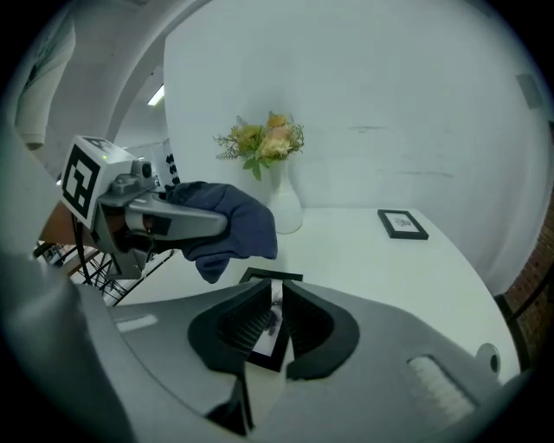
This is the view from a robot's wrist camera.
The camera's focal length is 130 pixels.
Please report the distance between the lens and the spot at (210, 275). Reply in plain English.
I'd estimate 13.6 cm.

Tell me the distance from the camera to the spot at (212, 175). Reply in plain English.
The depth is 60.9 cm.

Is the spot at (242, 156) more than 40 cm from where the picture was taken?
No.

How much is the distance from the spot at (242, 156) to the spot at (212, 175)? Reply in plain English.
Somewhere around 41.2 cm.

Please report the distance between the lens and the spot at (207, 151). Reply in plain English.
Approximately 55.9 cm.

